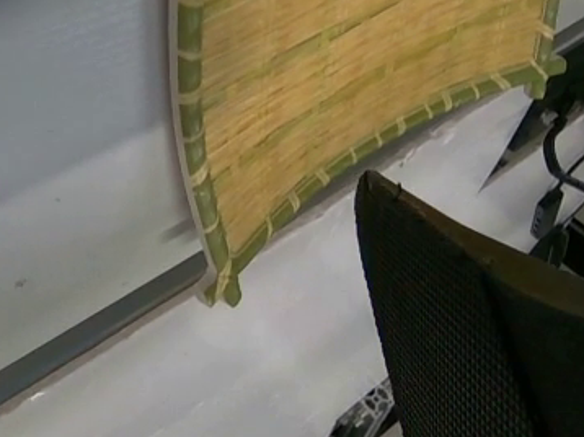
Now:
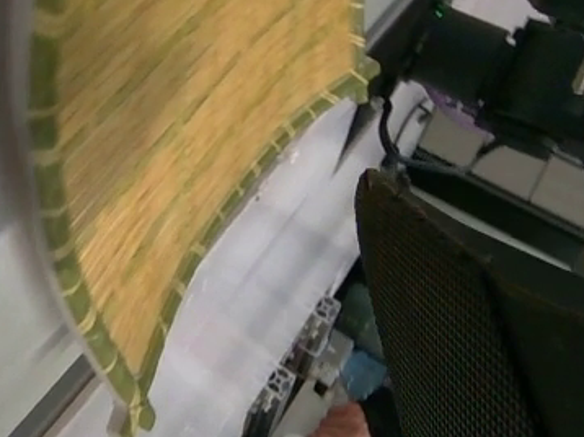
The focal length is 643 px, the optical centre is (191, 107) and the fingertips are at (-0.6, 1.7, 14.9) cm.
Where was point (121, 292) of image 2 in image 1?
[236, 172]
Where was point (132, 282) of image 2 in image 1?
[249, 170]
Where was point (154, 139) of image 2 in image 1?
[296, 40]
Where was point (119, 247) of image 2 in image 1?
[244, 129]
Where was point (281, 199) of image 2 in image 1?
[424, 184]
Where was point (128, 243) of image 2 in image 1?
[252, 130]
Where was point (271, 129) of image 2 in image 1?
[427, 92]
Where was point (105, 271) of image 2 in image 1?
[225, 144]
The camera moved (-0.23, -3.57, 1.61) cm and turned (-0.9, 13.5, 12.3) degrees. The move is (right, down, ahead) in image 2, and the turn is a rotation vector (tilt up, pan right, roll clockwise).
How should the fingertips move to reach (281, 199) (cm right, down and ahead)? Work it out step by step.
Same point in image 1: (424, 184)
Lens distortion: small
Without the rotation = (424, 184) rotated by (0.9, -13.5, -12.3) degrees = (273, 137)
Disparity in y = 137 - 199 = -62 px
Pixels from centre = 137 - 107 = 30 px
Depth = (focal length * move down - pixels from centre * move ahead) / disparity = (643 * (-3.57) - 30 * 1.61) / (-62) = (-2295.51 - 48.3) / (-62) = -2343.81 / (-62) = 37.8 cm
Right of the camera = (x - centre x) * depth / focal length = (281 - 191) * 37.8 / 643 = 5.3 cm
Down from the camera = (y - centre y) * depth / focal length = (199 - 107) * 37.8 / 643 = 5.4 cm
Offset = (right, down, depth) - fingertips = (5.3, 5.4, 37.8) - (-0.6, 1.7, 14.9) = (5.9, 3.7, 22.9) cm
Between the fingers? no
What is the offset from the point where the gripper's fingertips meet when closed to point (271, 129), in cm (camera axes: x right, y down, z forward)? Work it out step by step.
Same point in image 1: (427, 92)
Lens distortion: small
Without the rotation = (427, 92) rotated by (0.9, -13.5, -12.3) degrees = (258, 51)
Disparity in y = 51 - 129 = -78 px
Pixels from centre = 51 - 107 = -56 px
Depth = (focal length * move down - pixels from centre * move ahead) / disparity = (643 * (-3.57) - (-56) * 1.61) / (-78) = (-2295.51 - (-90.16)) / (-78) = -2205.35 / (-78) = 28.3 cm
Right of the camera = (x - centre x) * depth / focal length = (271 - 191) * 28.3 / 643 = 3.5 cm
Down from the camera = (y - centre y) * depth / focal length = (129 - 107) * 28.3 / 643 = 1.0 cm
Offset = (right, down, depth) - fingertips = (3.5, 1.0, 28.3) - (-0.6, 1.7, 14.9) = (4.1, -0.7, 13.4) cm
Between the fingers? no
